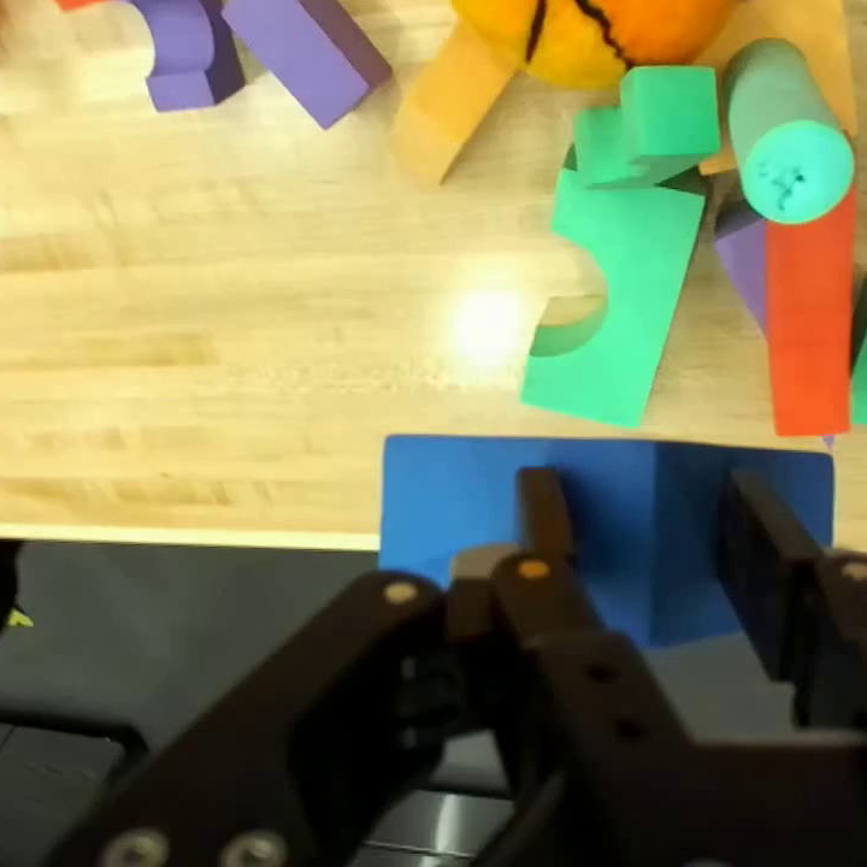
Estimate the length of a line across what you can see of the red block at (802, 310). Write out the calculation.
Real size: about 3.8 cm
Endpoints: (767, 310), (851, 310)
Size in pixels = 851 - 767 = 84 px
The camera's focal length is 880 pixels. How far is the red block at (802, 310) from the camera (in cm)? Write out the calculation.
Depth = focal length * real size / size in pixels = 880 * 3.8 / 84 = 39.8 cm
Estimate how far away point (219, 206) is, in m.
0.543
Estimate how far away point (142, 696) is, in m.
2.830
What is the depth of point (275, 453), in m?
0.658
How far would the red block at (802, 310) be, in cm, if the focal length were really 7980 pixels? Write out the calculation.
Depth = focal length * real size / size in pixels = 7980 * 3.8 / 84 = 361.0 cm
